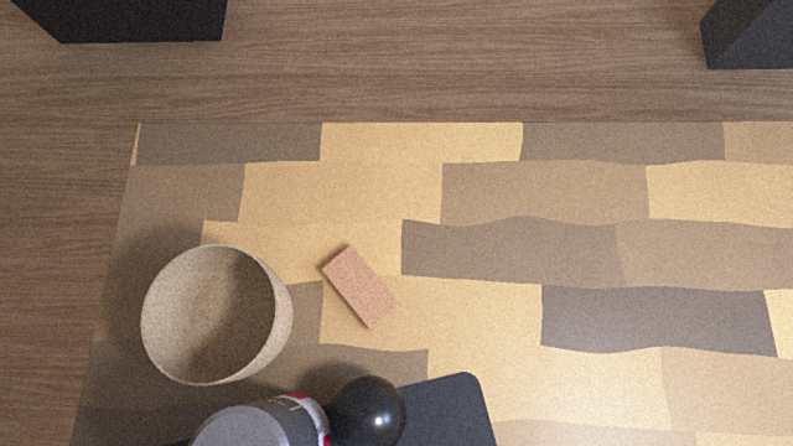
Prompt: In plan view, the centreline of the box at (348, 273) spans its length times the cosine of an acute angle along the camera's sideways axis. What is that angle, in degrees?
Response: 50 degrees.

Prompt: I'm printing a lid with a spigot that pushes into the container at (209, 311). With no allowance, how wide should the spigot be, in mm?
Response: 105 millimeters.

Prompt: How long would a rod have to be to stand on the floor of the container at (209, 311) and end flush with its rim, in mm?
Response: 60 millimeters.

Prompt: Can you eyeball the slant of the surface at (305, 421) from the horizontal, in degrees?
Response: 90 degrees.

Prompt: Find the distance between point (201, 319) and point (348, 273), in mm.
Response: 140 millimeters.

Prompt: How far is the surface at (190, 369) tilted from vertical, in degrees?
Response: 5 degrees.

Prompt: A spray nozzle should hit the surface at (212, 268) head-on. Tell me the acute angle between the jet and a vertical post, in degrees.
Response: 81 degrees.

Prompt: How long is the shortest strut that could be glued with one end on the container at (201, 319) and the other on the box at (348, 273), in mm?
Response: 34 millimeters.

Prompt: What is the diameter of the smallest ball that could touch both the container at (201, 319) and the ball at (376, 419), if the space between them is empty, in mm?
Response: 59 millimeters.

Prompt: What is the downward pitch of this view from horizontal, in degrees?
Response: 73 degrees.

